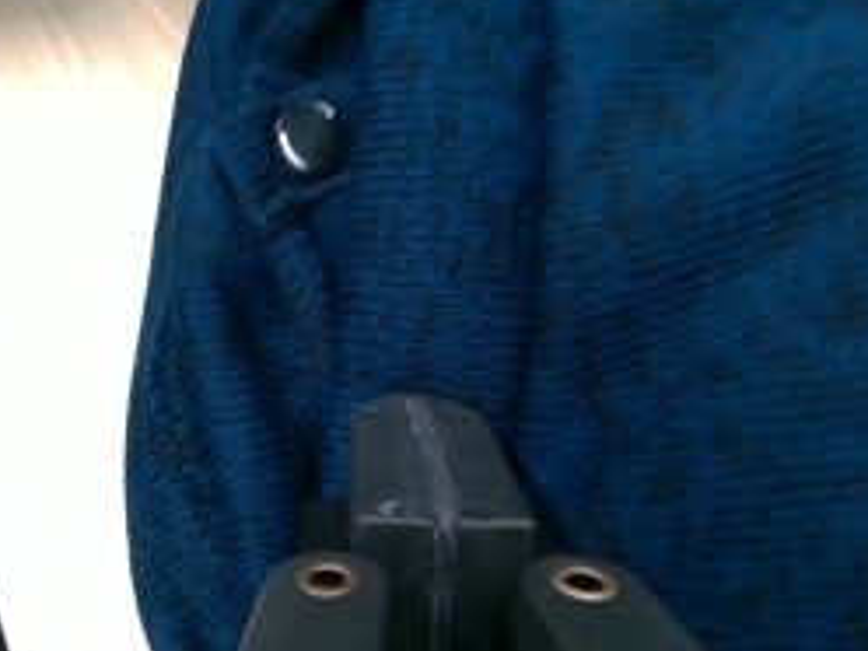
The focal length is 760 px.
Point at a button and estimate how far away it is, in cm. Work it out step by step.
Pixel: (313, 134)
Opposite edges: (274, 140), (348, 140)
Size in pixels = 348 - 274 = 74 px
True size ≈ 1.2 cm
Depth = focal length × true size / size in pixels = 760 × 1.2 / 74 = 12.3 cm
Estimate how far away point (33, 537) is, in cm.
13.6
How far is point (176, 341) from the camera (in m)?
0.117
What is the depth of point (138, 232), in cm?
16.6
